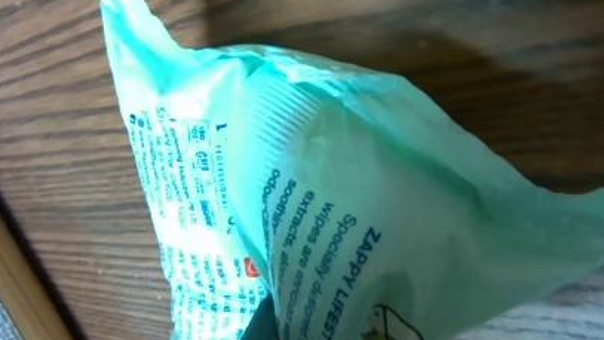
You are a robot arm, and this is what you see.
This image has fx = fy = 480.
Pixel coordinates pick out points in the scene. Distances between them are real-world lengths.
Operator: Distance, the spot at (17, 141) to the spot at (380, 291)?
Robot: Approx. 0.138 m
Operator: Distance, the spot at (132, 260) to the spot at (70, 311)?
Robot: Approx. 0.057 m
Operator: Distance, the spot at (76, 45) to the spot at (17, 339)?
Robot: Approx. 0.112 m
Operator: From the camera's viewpoint, is the spot at (380, 291) closer in than the spot at (17, 141)? Reply YES or NO.
Robot: YES
Operator: What distance separates the spot at (17, 339) from the camera?
Robot: Approx. 0.175 m
Operator: Of the spot at (132, 260) and the spot at (76, 45), which is a longer way from the camera?
Robot: The spot at (132, 260)
Operator: Range to the spot at (405, 107)?
Robot: Approx. 0.075 m
